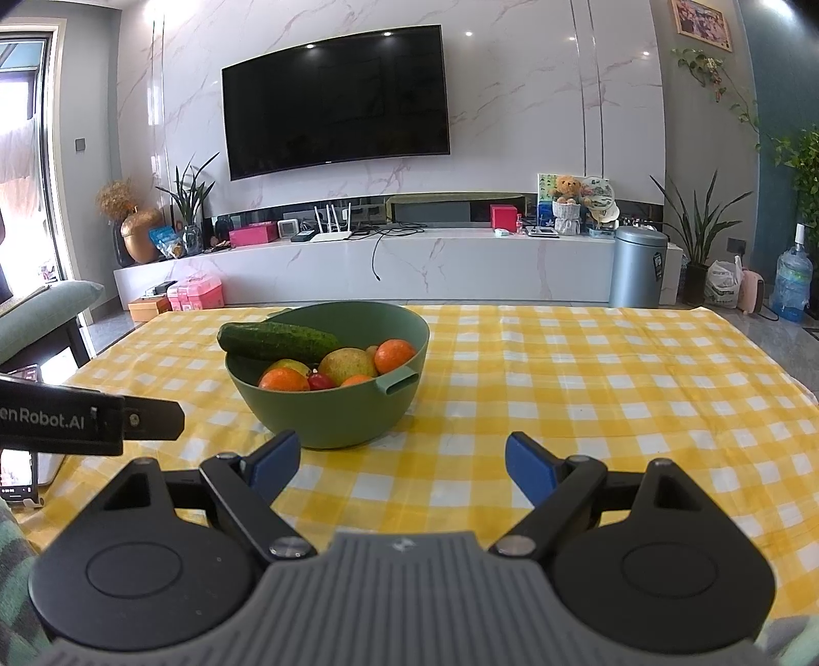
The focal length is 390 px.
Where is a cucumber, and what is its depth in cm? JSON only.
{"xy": [265, 340], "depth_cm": 35.3}
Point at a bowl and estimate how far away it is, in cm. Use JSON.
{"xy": [351, 415], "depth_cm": 29.6}
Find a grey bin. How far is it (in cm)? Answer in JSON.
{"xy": [638, 269], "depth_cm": 136.9}
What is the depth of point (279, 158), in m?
1.78
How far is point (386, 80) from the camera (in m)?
1.53
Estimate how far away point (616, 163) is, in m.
1.60
